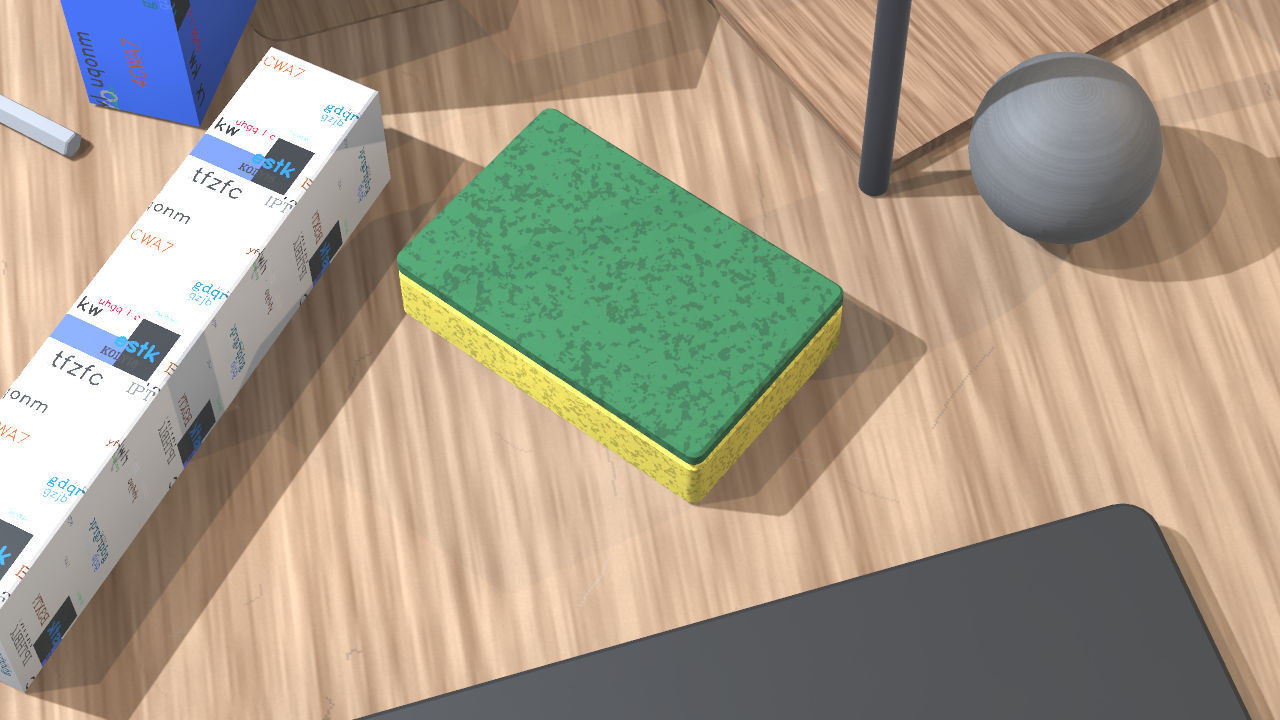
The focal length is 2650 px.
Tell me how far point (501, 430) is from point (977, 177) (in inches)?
6.24

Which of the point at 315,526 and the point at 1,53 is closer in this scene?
the point at 315,526

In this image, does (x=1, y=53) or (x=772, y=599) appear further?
(x=1, y=53)

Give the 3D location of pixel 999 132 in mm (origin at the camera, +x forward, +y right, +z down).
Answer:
(767, 104, -66)

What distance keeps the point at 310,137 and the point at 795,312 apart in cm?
14.9

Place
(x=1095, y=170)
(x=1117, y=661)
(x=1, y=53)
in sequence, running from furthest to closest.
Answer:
(x=1, y=53) > (x=1095, y=170) > (x=1117, y=661)

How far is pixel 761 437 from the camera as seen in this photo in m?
0.765

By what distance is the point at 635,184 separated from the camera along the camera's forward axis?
0.779 metres

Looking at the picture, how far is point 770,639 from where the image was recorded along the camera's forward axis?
0.717 meters

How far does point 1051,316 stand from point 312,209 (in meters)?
0.220

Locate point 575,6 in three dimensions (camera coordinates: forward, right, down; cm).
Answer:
(85.3, -2.1, -11.4)

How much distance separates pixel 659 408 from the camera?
2.420ft

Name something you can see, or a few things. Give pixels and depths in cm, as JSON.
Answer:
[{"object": "ball", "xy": [1065, 147], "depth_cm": 75.7}]

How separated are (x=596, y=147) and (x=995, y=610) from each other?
0.183 metres

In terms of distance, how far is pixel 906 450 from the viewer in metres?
0.762

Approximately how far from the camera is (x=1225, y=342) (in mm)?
782

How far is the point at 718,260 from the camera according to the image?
0.765 meters

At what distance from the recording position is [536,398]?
30.27 inches
